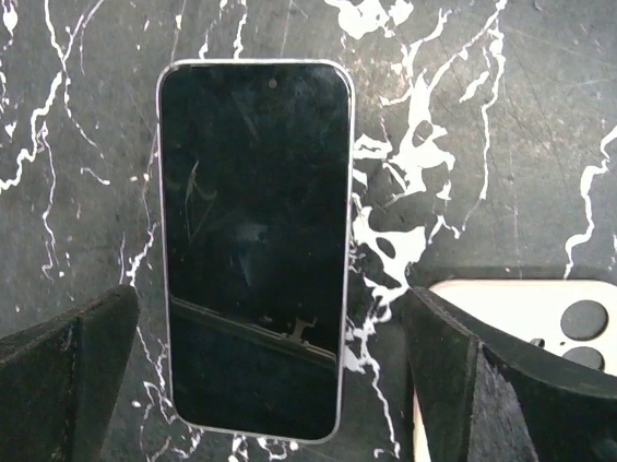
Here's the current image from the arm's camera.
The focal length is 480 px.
the phone seen at column 254, row 138 grip opening: 7.2 centimetres.
depth at the phone seen at column 254, row 138: 17.2 centimetres.
the phone seen at column 254, row 138 maximum length: 14.8 centimetres.
